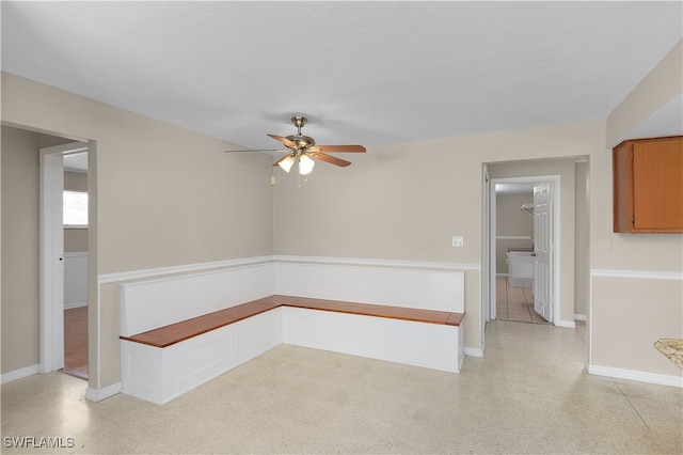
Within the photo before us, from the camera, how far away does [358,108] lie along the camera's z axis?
2.98m

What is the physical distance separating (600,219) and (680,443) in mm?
1788

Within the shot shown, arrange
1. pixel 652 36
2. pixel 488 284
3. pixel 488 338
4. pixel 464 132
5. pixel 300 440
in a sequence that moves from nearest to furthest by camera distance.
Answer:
pixel 652 36 → pixel 300 440 → pixel 464 132 → pixel 488 338 → pixel 488 284

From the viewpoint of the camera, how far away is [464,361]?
3.64 m

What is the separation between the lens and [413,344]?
11.7 ft

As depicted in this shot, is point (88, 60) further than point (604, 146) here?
No

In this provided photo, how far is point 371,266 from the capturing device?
434 centimetres

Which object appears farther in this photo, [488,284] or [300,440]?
[488,284]

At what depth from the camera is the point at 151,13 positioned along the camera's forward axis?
167 cm

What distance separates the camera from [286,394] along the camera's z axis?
2.92 m

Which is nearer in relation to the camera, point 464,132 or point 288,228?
point 464,132

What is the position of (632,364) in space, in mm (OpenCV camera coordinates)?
(2590, 1221, 3150)

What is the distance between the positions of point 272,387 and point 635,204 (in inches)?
134

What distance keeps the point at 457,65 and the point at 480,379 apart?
2.65 m

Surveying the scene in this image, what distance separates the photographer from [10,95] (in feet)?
7.64

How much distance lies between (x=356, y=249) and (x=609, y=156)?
273 centimetres

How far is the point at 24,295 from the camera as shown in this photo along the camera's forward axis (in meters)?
3.24

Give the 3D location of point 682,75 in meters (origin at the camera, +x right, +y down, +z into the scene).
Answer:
(1.81, -0.81, 1.88)

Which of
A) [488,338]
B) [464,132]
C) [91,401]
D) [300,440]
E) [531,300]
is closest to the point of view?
[300,440]

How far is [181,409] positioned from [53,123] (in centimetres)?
231

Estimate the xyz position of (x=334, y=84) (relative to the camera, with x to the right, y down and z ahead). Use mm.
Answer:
(-49, -1004, 2492)

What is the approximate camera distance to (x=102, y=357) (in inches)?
113

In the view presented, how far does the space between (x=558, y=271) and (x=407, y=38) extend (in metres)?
4.36
